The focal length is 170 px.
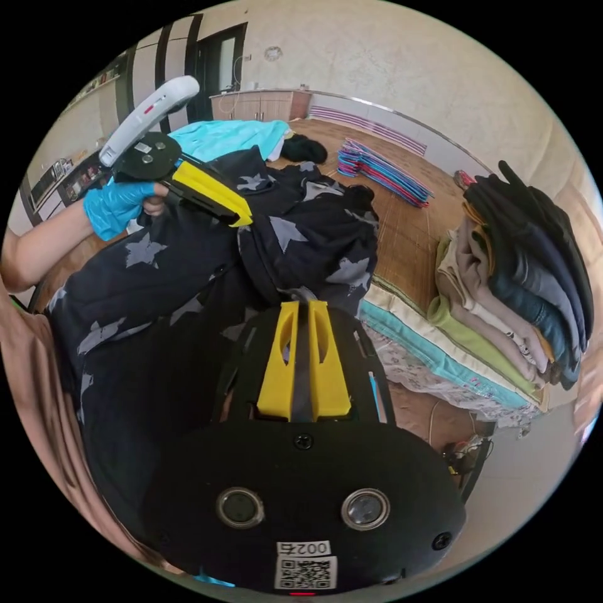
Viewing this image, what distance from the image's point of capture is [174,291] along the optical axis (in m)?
0.214

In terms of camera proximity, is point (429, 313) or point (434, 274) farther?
point (434, 274)

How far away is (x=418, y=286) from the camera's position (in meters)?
0.310

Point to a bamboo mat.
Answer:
(408,232)

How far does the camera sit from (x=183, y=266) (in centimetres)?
23.2

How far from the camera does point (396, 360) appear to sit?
0.379 metres

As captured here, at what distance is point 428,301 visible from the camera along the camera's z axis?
11.78 inches

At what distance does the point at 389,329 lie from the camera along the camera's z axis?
0.297 metres

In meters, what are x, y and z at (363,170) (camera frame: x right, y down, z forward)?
(0.221, -0.485, 0.506)

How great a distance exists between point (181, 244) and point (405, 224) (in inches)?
20.76

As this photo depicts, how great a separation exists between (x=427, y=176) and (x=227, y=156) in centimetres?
120.6

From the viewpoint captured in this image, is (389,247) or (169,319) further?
(389,247)

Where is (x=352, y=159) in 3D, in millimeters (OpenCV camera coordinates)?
(161, -474, 448)

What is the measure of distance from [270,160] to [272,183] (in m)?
0.222

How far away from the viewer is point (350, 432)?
4.6 cm

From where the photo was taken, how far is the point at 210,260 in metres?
0.244

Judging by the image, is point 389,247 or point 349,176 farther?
point 349,176

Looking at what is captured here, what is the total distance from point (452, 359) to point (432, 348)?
77 millimetres
